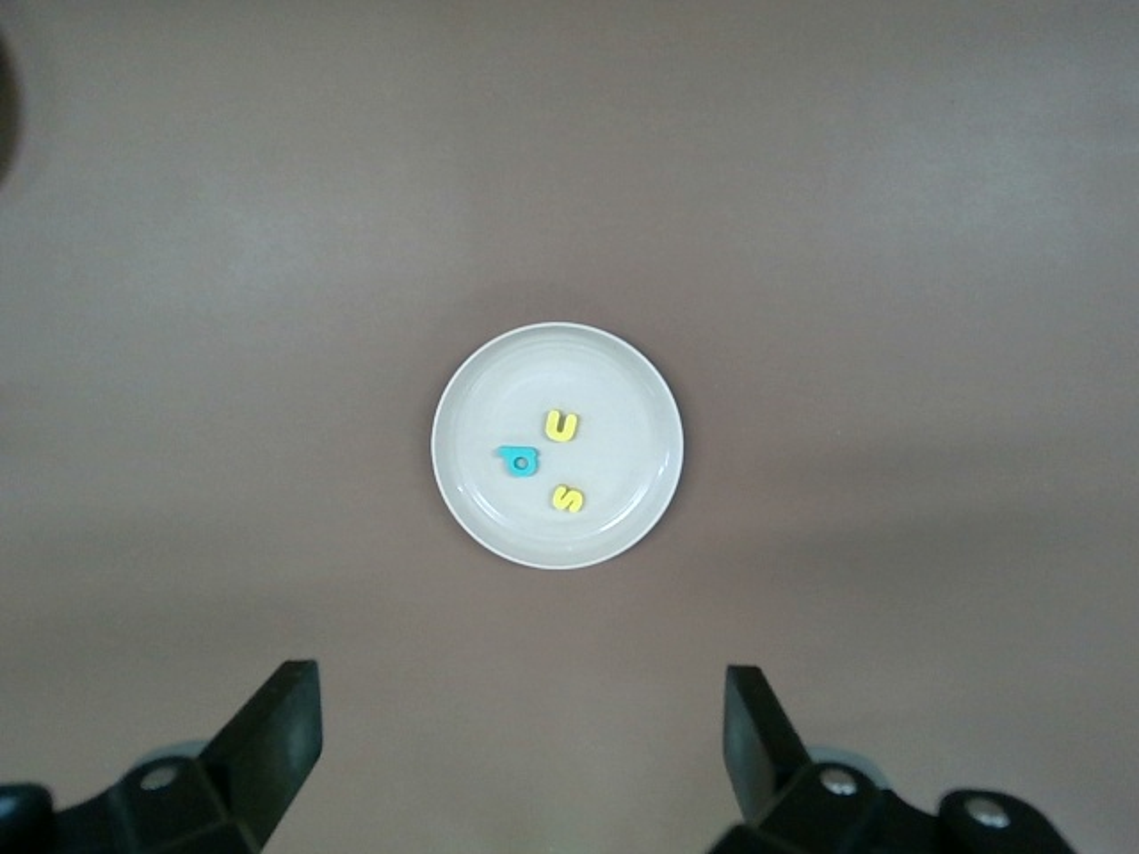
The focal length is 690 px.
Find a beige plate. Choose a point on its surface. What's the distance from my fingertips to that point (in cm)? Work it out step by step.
Where the fingertips would meet: pixel (528, 680), depth ~ 16.4 cm
Beige plate: pixel (477, 507), depth ~ 56.6 cm
Ahead = object depth - fingertip depth = 56.6 - 16.4 = 40.2 cm
Right of the fingertips ~ -6.8 cm
Down from the fingertips ~ 0.4 cm
Total distance = sqrt(ahead**2 + right**2 + down**2) = sqrt(40.2**2 + (-6.8)**2 + 0.4**2) = 40.8 cm
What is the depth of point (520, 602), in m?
0.589
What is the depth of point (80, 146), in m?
0.538
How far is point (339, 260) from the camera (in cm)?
54.7
